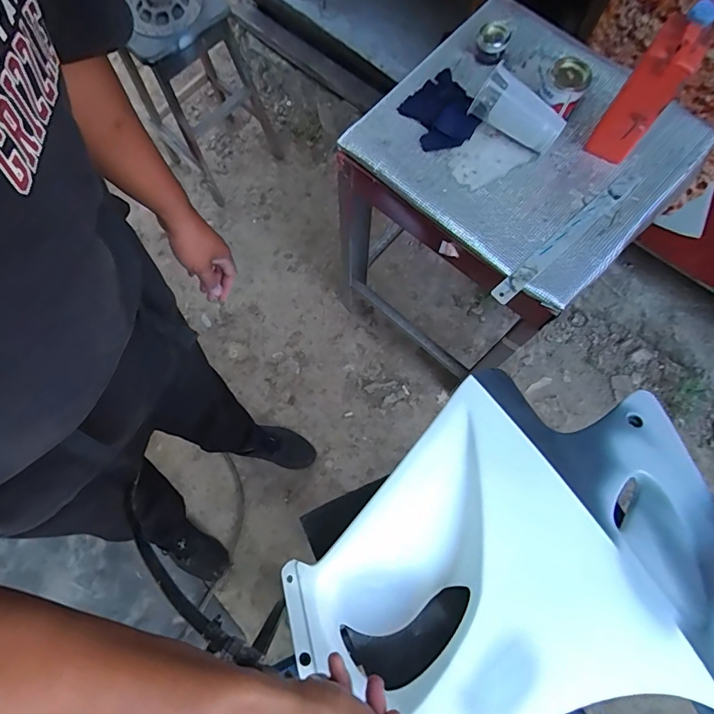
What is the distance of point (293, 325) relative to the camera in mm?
1508

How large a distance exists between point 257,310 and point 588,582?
4.111 ft

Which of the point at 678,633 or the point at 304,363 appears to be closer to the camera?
the point at 678,633

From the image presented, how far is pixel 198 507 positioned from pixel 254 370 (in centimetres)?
45.8

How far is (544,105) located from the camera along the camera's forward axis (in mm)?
764

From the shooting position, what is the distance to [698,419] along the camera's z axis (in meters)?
1.314

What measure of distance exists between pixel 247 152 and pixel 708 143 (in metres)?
1.453

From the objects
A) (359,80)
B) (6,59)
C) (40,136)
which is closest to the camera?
(6,59)

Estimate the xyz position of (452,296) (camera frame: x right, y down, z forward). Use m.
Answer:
(0.318, -0.202, 1.530)

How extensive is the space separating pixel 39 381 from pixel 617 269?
152.7 centimetres

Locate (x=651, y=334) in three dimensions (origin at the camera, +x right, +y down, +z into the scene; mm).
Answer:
(875, -66, 1378)

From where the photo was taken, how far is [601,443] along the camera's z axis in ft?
1.917

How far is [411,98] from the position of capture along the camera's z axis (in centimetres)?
83.9

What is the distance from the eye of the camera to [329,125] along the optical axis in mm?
1715

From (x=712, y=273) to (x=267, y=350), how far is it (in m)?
1.250

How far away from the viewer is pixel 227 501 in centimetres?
132.4

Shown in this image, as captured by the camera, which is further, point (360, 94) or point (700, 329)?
point (360, 94)

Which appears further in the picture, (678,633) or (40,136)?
(678,633)

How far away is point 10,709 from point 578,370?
1477 mm

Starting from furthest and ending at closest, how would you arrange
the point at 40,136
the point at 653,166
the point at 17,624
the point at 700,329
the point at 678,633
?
the point at 700,329 → the point at 653,166 → the point at 678,633 → the point at 17,624 → the point at 40,136

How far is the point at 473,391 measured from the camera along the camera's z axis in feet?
1.951

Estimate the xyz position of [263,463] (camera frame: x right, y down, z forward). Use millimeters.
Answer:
(-296, 336, 1360)

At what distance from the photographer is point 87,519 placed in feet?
2.137
